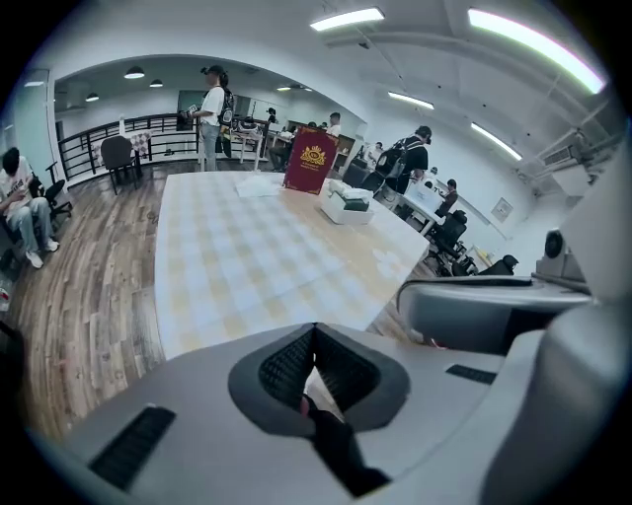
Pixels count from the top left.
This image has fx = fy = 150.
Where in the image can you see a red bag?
I can't tell, because I don't see any red bag.
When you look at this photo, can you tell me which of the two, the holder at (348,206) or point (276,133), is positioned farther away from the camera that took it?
point (276,133)
